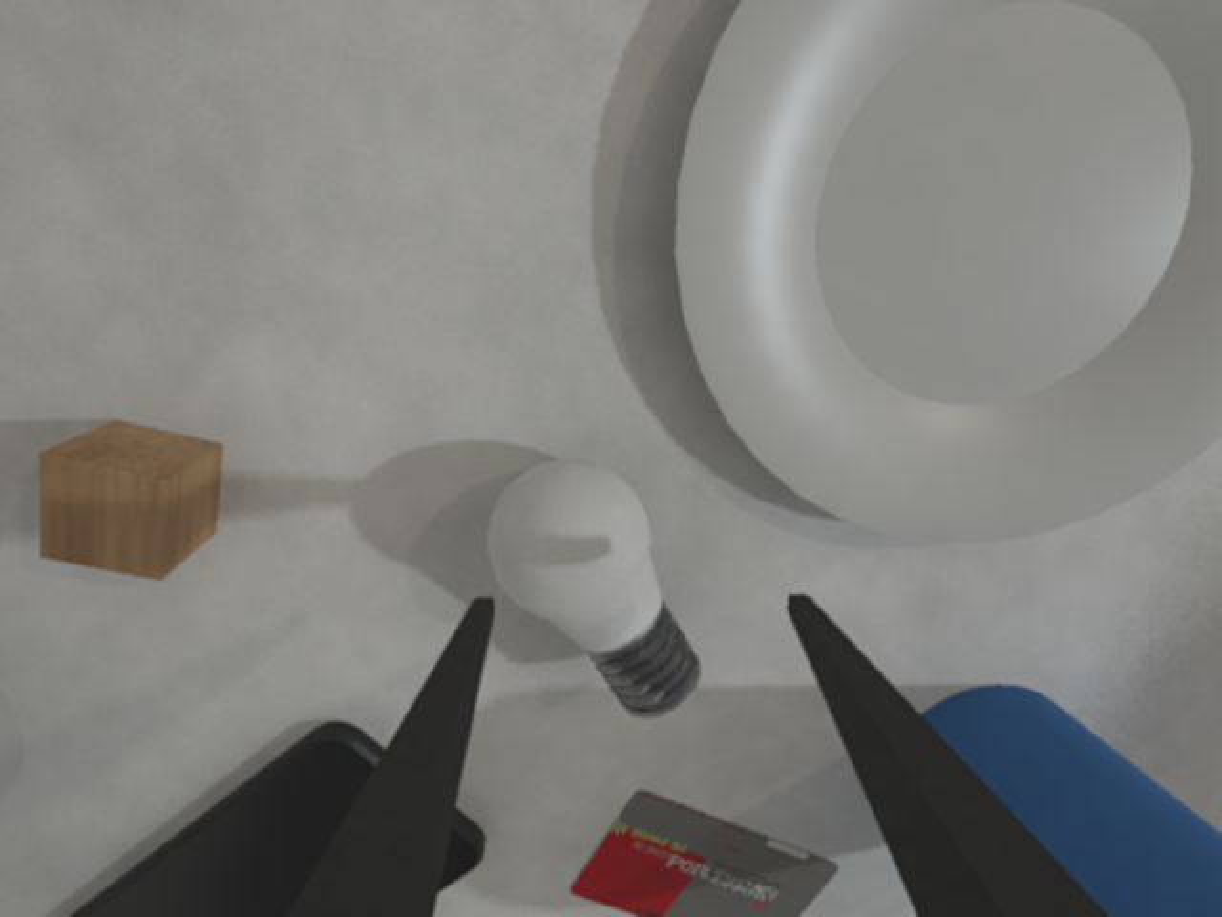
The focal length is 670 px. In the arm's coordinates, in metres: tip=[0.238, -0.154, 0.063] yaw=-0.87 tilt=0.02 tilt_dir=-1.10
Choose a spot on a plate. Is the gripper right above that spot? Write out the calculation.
Plate: pixel (961, 253)
Going straight down, the gripper lands at: (629, 531)
Offset right in the picture: about 0.085 m
Offset up in the picture: about 0.064 m
Picture right, in the arm's axes = (cos(yaw), sin(yaw)) = (cos(-0.87), sin(-0.87)) = (0.645, -0.764)
Picture up, in the arm's axes = (-sin(yaw), cos(yaw)) = (0.764, 0.645)
Move = offset right * picture right + offset up * picture up = 0.085 * (0.645, -0.764) + 0.064 * (0.764, 0.645) = (0.104, -0.024) m
New position = tip + move = (0.238, -0.154) + (0.104, -0.024) = (0.342, -0.178) m
Distance to move = sqrt(0.104^2 + (-0.024)^2) = 0.107 m
Lined up (within 0.02 m)? 0.107 >= 0.02, so no
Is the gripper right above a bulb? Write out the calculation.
Bulb: pixel (594, 579)
Going straight down, the gripper lands at: (629, 531)
Offset right in the picture: about -0.009 m
Offset up in the picture: about -0.009 m
Picture right, in the arm's axes = (cos(yaw), sin(yaw)) = (cos(-0.87), sin(-0.87)) = (0.645, -0.764)
Picture up, in the arm's axes = (-sin(yaw), cos(yaw)) = (0.764, 0.645)
Move = offset right * picture right + offset up * picture up = -0.009 * (0.645, -0.764) + (-0.009) * (0.764, 0.645) = (-0.013, 0.001) m
New position = tip + move = (0.238, -0.154) + (-0.013, 0.001) = (0.225, -0.153) m
Distance to move = sqrt((-0.013)^2 + 0.001^2) = 0.013 m
Lined up (within 0.02 m)? 0.013 < 0.02, so yes
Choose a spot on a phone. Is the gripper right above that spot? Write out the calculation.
Phone: pixel (266, 837)
Going straight down, the gripper lands at: (629, 531)
Offset right in the picture: about -0.115 m
Offset up in the picture: about -0.121 m
Picture right, in the arm's axes = (cos(yaw), sin(yaw)) = (cos(-0.87), sin(-0.87)) = (0.645, -0.764)
Picture up, in the arm's axes = (-sin(yaw), cos(yaw)) = (0.764, 0.645)
Move = offset right * picture right + offset up * picture up = -0.115 * (0.645, -0.764) + (-0.121) * (0.764, 0.645) = (-0.167, 0.010) m
New position = tip + move = (0.238, -0.154) + (-0.167, 0.010) = (0.071, -0.144) m
Distance to move = sqrt((-0.167)^2 + 0.010^2) = 0.167 m
Lined up (within 0.02 m)? 0.167 >= 0.02, so no
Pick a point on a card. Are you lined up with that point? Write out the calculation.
Card: pixel (697, 866)
Going straight down, the gripper lands at: (629, 531)
Offset right in the picture: about 0.030 m
Offset up in the picture: about -0.150 m
Picture right, in the arm's axes = (cos(yaw), sin(yaw)) = (cos(-0.87), sin(-0.87)) = (0.645, -0.764)
Picture up, in the arm's axes = (-sin(yaw), cos(yaw)) = (0.764, 0.645)
Move = offset right * picture right + offset up * picture up = 0.030 * (0.645, -0.764) + (-0.150) * (0.764, 0.645) = (-0.095, -0.120) m
New position = tip + move = (0.238, -0.154) + (-0.095, -0.120) = (0.143, -0.274) m
Distance to move = sqrt((-0.095)^2 + (-0.120)^2) = 0.153 m
Lined up (within 0.02 m)? 0.153 >= 0.02, so no
